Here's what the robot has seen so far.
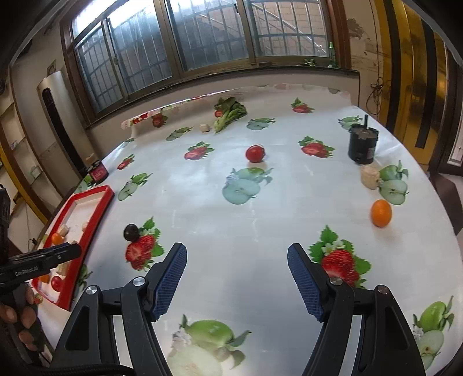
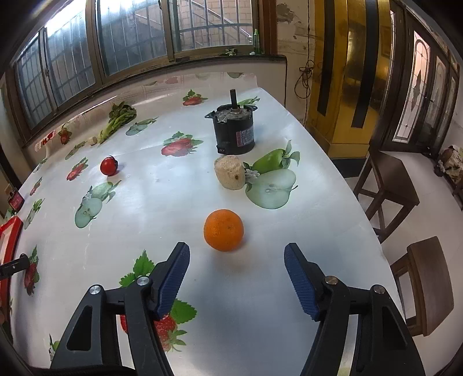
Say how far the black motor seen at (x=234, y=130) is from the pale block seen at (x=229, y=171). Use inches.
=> 3 inches
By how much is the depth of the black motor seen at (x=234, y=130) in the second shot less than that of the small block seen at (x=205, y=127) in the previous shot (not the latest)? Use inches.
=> 10 inches
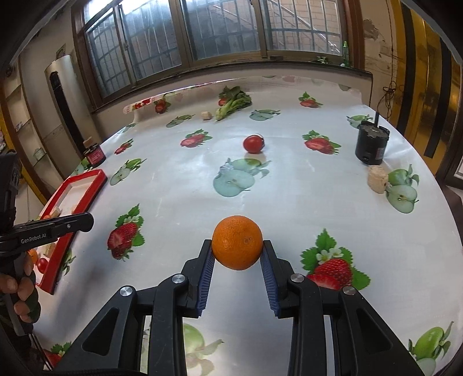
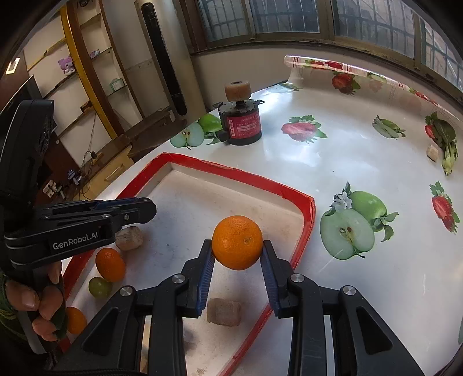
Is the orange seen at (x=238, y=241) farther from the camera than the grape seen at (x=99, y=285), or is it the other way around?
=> the grape
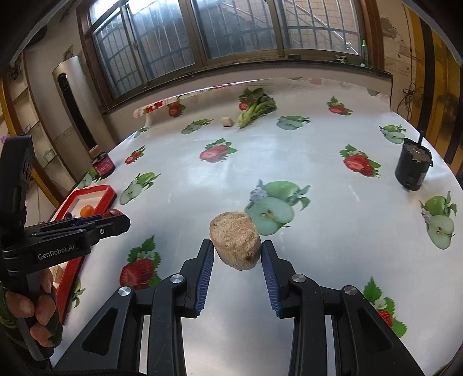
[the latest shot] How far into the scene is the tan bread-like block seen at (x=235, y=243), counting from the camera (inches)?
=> 4 inches
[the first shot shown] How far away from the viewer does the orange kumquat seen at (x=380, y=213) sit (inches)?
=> 7 inches
